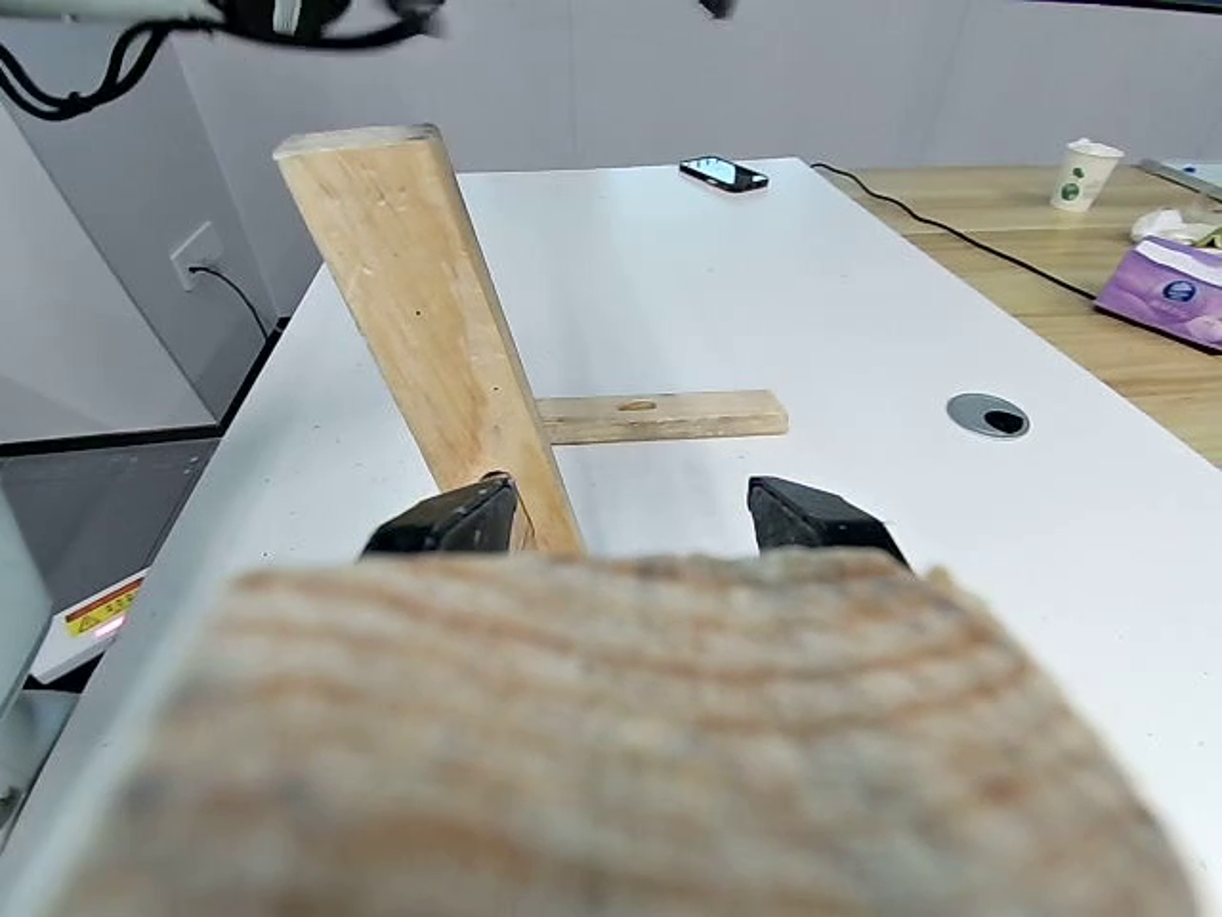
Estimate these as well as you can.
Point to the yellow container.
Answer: The camera can't see the yellow container from here.
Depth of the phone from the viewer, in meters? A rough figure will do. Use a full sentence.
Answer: The distance from the camera to the phone is 0.92 m.
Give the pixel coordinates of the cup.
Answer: (1079, 172)
